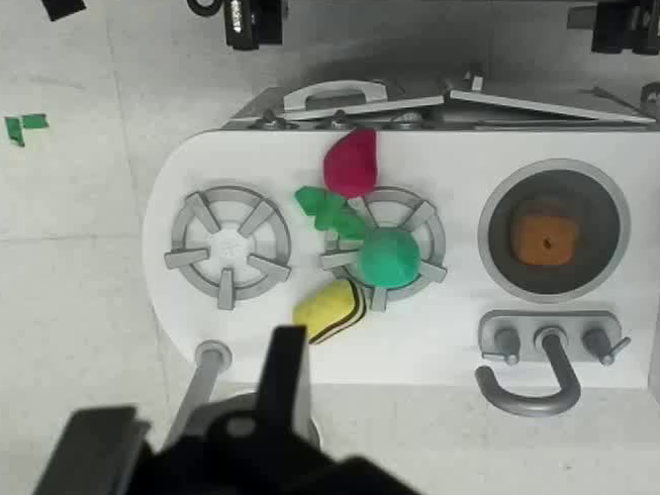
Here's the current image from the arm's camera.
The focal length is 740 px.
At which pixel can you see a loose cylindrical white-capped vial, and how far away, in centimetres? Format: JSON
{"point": null, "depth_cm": null}
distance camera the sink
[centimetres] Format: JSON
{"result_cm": 79.9}
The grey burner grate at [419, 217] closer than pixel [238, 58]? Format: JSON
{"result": true}
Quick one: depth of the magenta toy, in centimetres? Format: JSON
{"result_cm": 76.4}
